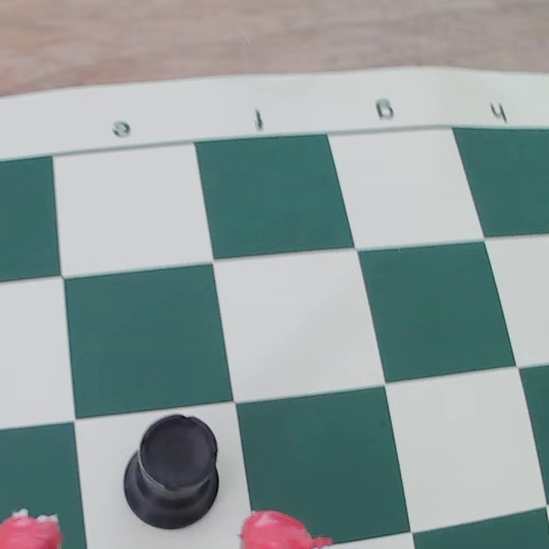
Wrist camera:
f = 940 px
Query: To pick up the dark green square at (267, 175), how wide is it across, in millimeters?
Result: 36 millimeters
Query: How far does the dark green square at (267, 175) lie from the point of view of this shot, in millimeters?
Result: 241 millimeters
